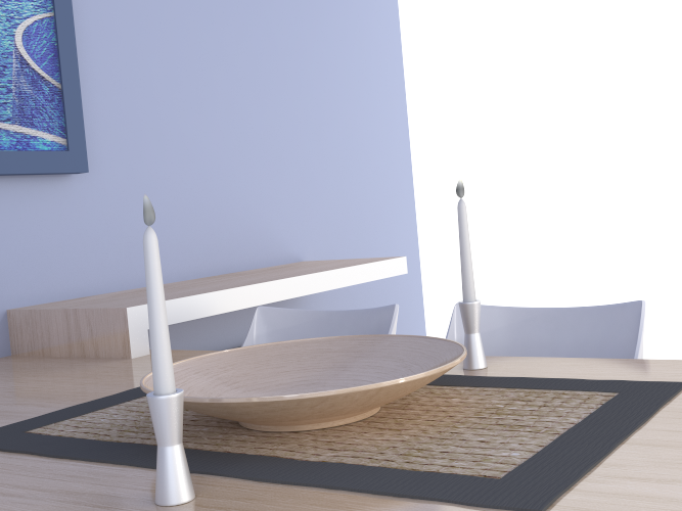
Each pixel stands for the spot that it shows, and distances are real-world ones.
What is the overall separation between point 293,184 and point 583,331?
5.69 ft

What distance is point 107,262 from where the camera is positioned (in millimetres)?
2717

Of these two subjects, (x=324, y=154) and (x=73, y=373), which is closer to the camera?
(x=73, y=373)

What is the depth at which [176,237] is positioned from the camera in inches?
116

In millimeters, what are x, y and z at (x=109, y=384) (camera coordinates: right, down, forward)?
(-463, 259, 1844)

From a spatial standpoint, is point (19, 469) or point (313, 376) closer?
point (19, 469)

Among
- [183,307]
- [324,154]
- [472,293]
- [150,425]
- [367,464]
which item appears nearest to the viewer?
[367,464]

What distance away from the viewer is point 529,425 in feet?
3.96

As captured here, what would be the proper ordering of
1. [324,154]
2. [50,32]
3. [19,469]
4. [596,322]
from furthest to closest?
[324,154], [50,32], [596,322], [19,469]

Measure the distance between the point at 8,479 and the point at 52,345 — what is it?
1.18 m

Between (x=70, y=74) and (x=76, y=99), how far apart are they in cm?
7

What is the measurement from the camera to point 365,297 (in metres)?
3.83

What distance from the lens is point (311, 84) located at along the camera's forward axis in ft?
11.7

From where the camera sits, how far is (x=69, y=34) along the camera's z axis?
2.54 meters

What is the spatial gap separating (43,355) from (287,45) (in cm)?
163

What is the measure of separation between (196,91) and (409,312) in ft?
5.11

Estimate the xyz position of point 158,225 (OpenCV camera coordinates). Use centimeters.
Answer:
(-57, -10, 289)

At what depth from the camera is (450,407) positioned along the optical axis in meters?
1.36

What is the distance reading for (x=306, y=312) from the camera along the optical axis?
2375mm

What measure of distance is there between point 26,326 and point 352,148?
1.77 m

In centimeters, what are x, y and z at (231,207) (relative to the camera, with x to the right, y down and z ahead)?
(-38, -17, 317)

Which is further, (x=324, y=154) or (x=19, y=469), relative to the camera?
(x=324, y=154)

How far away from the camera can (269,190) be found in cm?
334
